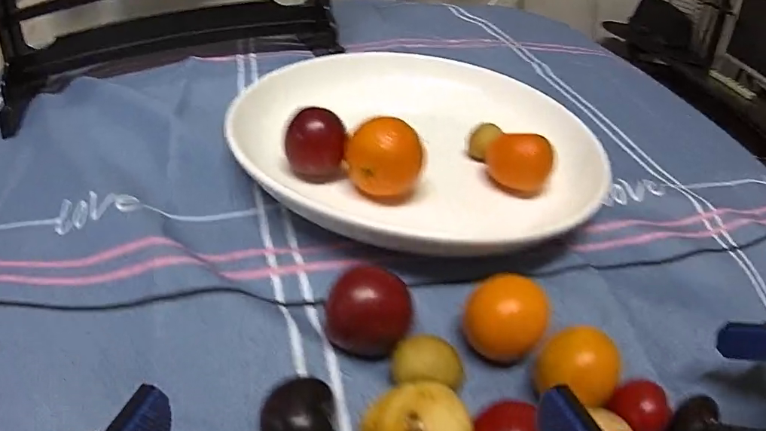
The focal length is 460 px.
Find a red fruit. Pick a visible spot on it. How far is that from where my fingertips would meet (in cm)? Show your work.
Where the fingertips would meet: at (350, 377), depth ≈ 13.1 cm
Red fruit: at (370, 310), depth ≈ 17.9 cm
Forward = object depth - fingertip depth = 17.9 - 13.1 = 4.8 cm
Right of the fingertips ≈ 0.8 cm
Down from the fingertips ≈ -1.4 cm
Total distance = √(forward² + right² + down²) = √(4.8² + 0.8² + (-1.4)²) = 5.1 cm
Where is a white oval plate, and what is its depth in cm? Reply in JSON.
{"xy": [458, 212], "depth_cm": 26.3}
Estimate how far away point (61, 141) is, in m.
0.319
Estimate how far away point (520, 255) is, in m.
0.244
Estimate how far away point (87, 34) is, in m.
0.384
